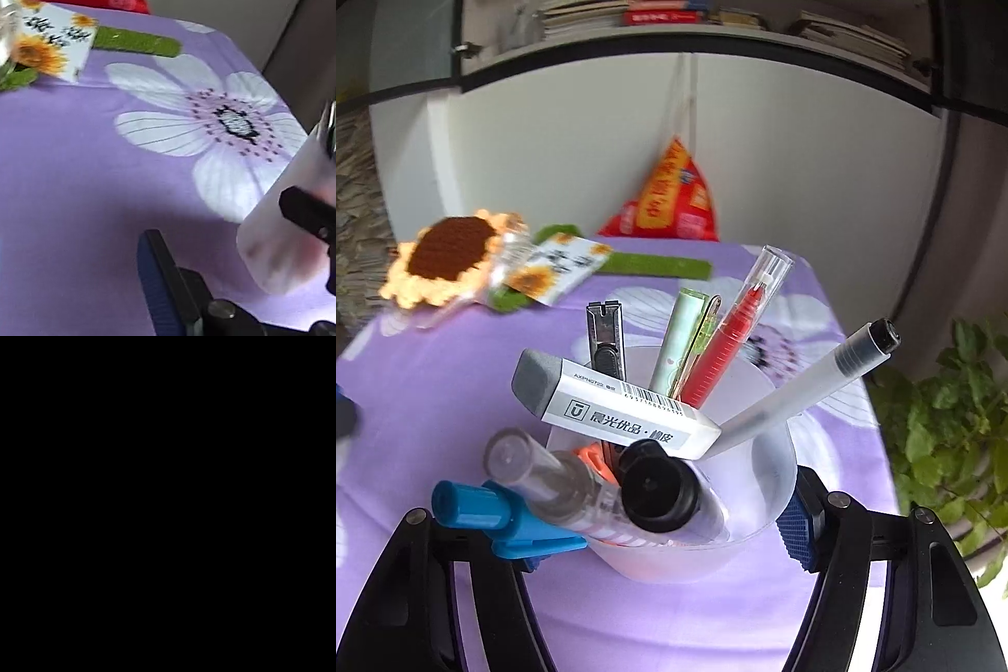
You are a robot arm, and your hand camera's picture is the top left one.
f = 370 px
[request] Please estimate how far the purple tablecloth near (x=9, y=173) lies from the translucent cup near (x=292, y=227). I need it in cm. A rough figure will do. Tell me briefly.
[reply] Around 18cm, point to point.
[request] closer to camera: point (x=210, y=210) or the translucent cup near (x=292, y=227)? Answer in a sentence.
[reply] Pretty sure it's the translucent cup near (x=292, y=227).
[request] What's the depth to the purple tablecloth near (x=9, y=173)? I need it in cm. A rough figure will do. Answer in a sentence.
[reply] That's 22cm.
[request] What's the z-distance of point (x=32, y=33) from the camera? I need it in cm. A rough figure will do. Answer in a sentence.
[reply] That's 29cm.
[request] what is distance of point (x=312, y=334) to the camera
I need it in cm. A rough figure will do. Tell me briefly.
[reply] 8cm or so.
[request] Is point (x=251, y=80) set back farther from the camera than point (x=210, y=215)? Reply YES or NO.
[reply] YES
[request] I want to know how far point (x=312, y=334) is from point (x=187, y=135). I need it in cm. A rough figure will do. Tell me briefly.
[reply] Roughly 25cm in a straight line.
